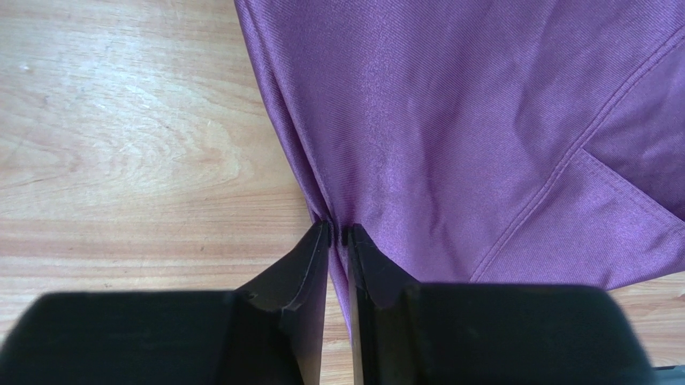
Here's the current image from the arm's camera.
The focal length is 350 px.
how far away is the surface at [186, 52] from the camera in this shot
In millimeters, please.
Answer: About 115 mm.
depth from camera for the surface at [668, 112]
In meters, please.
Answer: It's 0.162 m away.
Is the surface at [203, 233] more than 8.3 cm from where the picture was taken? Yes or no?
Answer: yes
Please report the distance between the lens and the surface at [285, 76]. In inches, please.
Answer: It's roughly 4.7 in from the lens.
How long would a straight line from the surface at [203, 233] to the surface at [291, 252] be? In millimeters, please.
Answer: Somewhere around 61 mm.
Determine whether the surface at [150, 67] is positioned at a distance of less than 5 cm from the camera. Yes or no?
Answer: no
